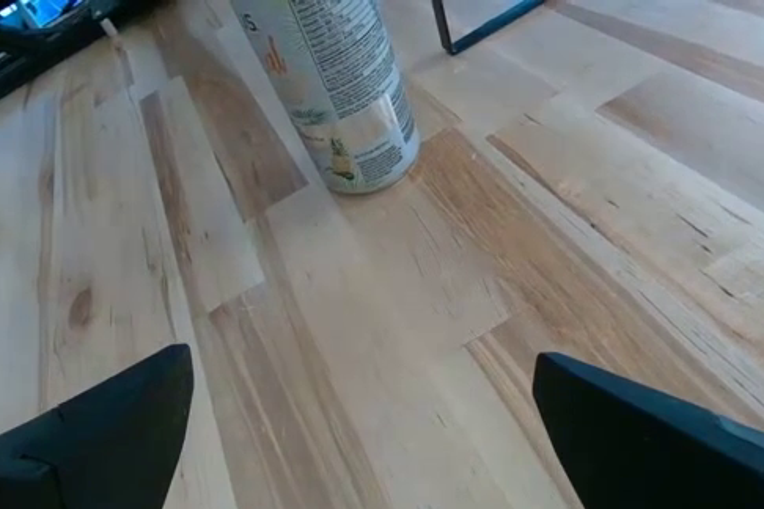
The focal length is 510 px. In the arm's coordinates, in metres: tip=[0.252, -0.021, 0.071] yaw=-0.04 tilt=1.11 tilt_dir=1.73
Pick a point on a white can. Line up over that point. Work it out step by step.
White can: pixel (319, 38)
Going straight down, the gripper lands at: (453, 490)
Gap right in the image ≈ -0.009 m
Gap up in the image ≈ 0.147 m
Image right, in the arm's axes = (cos(yaw), sin(yaw)) = (cos(-0.04), sin(-0.04)) = (0.999, -0.040)
Image up, in the arm's axes = (-sin(yaw), cos(yaw)) = (0.040, 0.999)
Move = gap right · image right + gap up · image up = -0.009 · (0.999, -0.040) + 0.147 · (0.040, 0.999) = (-0.003, 0.147) m
Goal = tip + move = (0.252, -0.021) + (-0.003, 0.147) = (0.249, 0.126) m
Length of the move = √((-0.003)² + 0.147²) = 0.147 m
Lined up to begin with (within 0.02 m)? 0.147 ≥ 0.02, so no
